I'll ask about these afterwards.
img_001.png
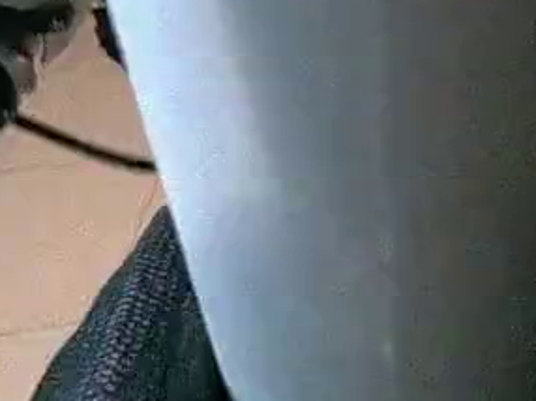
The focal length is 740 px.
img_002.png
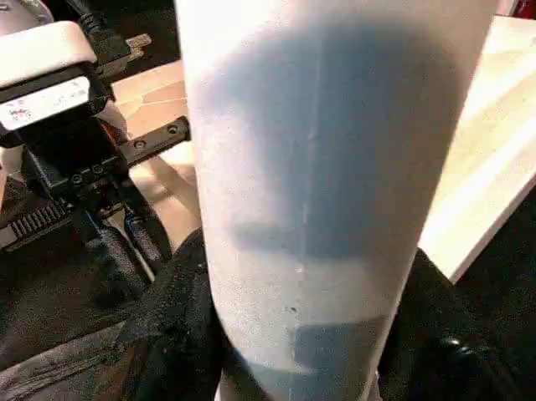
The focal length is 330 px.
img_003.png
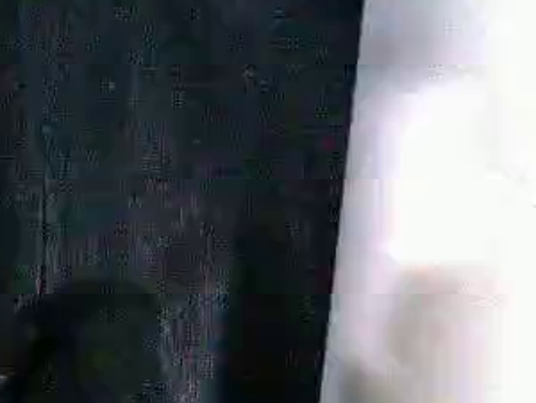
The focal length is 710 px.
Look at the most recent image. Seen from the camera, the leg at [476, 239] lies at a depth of 3.2 inches.
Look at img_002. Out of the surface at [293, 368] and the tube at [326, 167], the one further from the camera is the surface at [293, 368].
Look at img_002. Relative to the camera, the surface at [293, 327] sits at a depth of 2.4 inches.
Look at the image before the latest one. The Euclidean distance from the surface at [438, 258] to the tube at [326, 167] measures 6.7 inches.
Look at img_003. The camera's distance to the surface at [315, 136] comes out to 6.1 inches.
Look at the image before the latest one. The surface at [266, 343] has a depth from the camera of 2.6 inches.
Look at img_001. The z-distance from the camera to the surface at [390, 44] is 1.7 inches.
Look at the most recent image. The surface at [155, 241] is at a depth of 5.8 inches.
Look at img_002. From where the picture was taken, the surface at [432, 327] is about 2.6 inches away.
